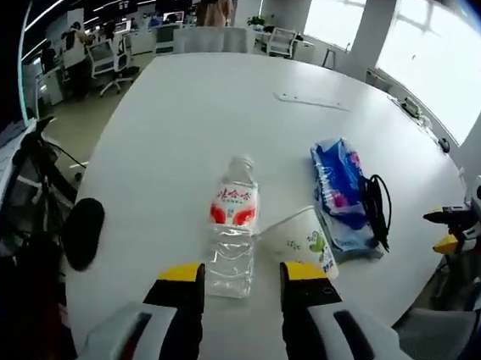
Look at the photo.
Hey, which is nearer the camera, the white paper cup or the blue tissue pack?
white paper cup
